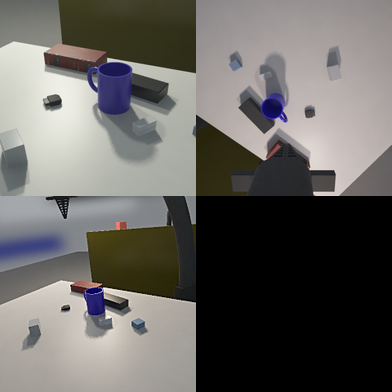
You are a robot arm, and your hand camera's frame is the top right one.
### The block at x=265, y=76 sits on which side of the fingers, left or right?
Left.

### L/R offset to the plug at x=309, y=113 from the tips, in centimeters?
6.2 centimeters to the right.

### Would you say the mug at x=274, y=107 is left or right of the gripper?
Left.

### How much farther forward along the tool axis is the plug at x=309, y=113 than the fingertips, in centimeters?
31.1 centimeters.

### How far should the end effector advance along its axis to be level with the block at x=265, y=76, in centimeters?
30.3 centimeters.

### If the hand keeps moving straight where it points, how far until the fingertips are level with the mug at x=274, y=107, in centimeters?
31.8 centimeters.

